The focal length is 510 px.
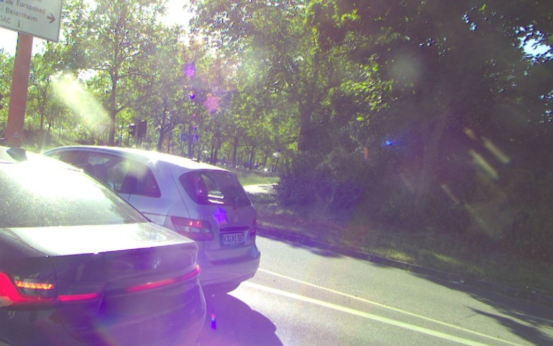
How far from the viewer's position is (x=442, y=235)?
13760mm

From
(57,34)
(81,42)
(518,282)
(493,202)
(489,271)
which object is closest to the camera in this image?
(518,282)

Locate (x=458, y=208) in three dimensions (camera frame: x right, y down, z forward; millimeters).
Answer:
(4494, 858, 13848)

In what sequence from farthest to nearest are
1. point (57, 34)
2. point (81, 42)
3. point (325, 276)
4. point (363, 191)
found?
point (81, 42) > point (363, 191) > point (57, 34) > point (325, 276)

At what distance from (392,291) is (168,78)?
93.0 ft

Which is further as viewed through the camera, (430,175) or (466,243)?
(430,175)

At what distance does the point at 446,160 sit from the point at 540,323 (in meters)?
9.09

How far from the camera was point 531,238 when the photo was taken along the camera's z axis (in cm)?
1259

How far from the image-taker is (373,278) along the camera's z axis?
952 cm

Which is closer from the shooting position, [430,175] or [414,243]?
[414,243]

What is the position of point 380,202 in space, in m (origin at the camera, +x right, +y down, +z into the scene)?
(3.05, 0.84, 16.16)

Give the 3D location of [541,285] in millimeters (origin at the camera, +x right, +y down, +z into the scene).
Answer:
(4889, 2019, 10556)

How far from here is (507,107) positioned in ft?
54.0

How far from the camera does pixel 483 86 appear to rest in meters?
12.0

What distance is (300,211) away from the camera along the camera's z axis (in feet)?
56.5

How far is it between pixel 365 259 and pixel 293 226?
324cm

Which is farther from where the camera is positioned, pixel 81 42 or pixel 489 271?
pixel 81 42

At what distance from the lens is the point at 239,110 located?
33.1 meters

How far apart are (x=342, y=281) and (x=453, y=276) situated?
3.07 m

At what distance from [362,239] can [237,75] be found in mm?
18003

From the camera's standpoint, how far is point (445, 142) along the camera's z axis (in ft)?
56.9

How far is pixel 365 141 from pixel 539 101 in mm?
5917

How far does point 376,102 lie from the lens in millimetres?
14000
